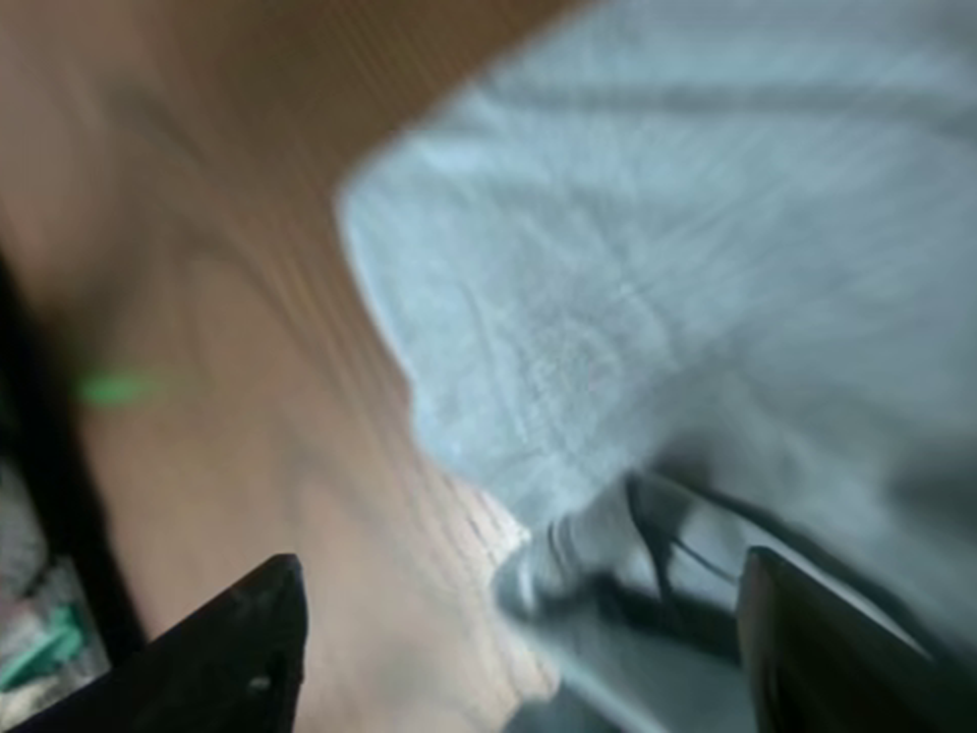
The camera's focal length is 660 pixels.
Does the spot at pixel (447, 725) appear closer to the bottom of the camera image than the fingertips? yes
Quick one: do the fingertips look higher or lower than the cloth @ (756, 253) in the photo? lower
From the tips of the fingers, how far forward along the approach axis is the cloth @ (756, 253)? 9.1 centimeters
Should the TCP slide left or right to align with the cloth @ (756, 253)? right
